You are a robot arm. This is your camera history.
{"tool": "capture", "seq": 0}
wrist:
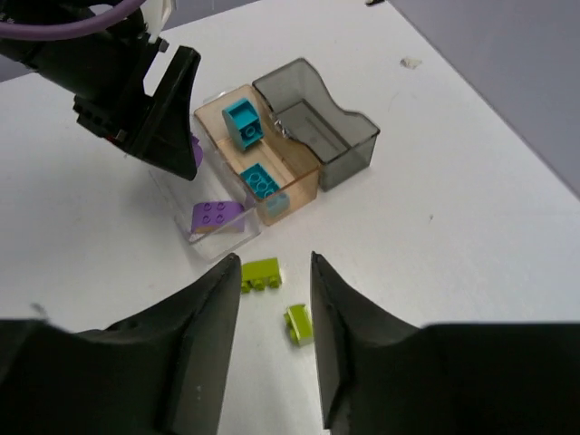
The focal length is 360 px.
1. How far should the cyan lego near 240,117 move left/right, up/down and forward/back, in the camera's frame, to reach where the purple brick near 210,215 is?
Left: 3.2 centimeters / down: 12.0 centimeters / back: 1.9 centimeters.
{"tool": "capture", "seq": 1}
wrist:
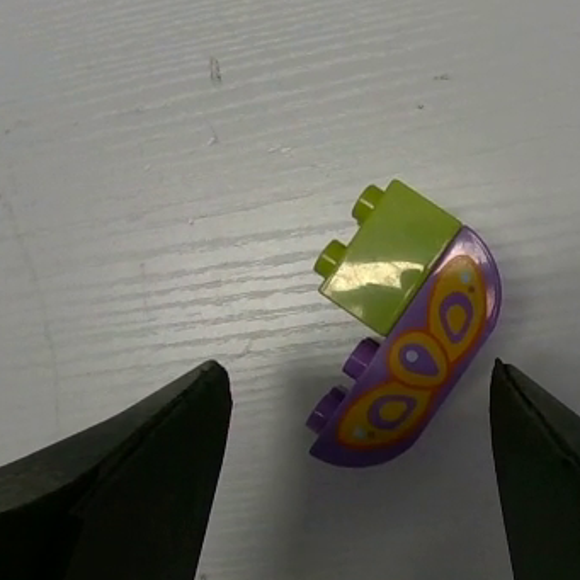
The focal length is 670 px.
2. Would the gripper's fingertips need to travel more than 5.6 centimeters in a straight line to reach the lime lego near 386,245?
No.
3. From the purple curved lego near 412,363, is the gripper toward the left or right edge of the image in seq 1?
Left.
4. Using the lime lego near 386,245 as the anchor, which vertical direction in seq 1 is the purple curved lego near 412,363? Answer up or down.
Down.
